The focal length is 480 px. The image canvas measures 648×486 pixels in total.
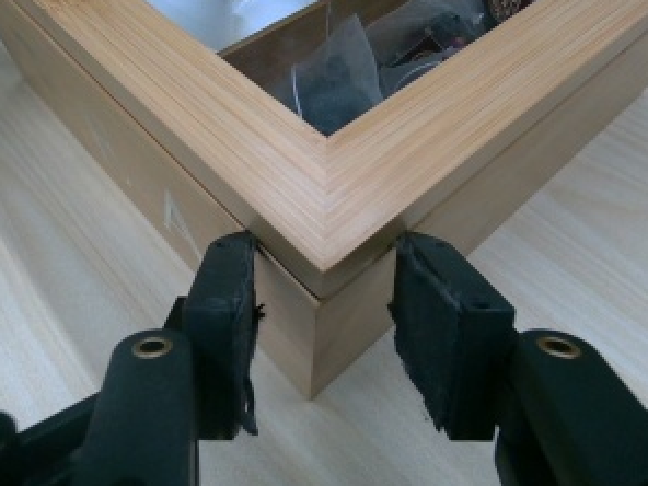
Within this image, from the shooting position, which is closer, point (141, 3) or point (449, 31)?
point (141, 3)

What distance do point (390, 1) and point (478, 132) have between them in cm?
9.4

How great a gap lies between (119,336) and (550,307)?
15.9 centimetres

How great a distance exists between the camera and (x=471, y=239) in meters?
0.18

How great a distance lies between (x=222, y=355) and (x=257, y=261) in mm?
30

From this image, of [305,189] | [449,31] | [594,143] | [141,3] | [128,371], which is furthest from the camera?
[594,143]

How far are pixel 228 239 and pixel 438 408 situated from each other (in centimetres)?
4.7

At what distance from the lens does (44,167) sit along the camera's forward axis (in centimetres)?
20.9

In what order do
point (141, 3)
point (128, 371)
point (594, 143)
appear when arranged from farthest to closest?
point (594, 143) → point (141, 3) → point (128, 371)

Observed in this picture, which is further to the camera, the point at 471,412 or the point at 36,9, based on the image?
the point at 36,9

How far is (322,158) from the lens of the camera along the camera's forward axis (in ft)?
0.34

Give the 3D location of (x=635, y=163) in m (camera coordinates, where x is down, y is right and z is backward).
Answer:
(-0.036, 0.140, -0.226)

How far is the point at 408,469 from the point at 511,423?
8.8 centimetres

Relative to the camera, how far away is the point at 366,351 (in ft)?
0.56

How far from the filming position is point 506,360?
0.07m

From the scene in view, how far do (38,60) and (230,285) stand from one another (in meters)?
0.17

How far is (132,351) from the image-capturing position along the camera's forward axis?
0.208 ft

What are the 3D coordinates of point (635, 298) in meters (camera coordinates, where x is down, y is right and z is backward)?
(0.021, 0.116, -0.187)

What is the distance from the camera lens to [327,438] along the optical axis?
0.503 ft

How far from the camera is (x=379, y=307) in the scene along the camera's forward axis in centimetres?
12.8

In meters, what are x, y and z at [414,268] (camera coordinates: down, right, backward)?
(0.004, 0.015, -0.084)

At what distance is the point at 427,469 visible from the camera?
0.493 feet

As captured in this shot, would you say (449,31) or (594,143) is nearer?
(449,31)
